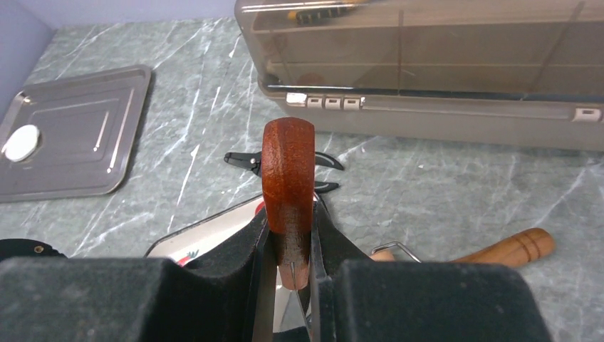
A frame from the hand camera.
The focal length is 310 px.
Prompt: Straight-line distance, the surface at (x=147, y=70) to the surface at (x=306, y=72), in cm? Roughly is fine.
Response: 41 cm

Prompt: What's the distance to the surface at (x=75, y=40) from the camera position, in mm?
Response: 694 mm

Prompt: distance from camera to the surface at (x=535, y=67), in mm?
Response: 245 mm

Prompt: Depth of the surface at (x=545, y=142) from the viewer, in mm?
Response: 338 mm

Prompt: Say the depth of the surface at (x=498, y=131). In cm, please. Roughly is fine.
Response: 33 cm

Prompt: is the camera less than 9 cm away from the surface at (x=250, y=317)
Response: yes

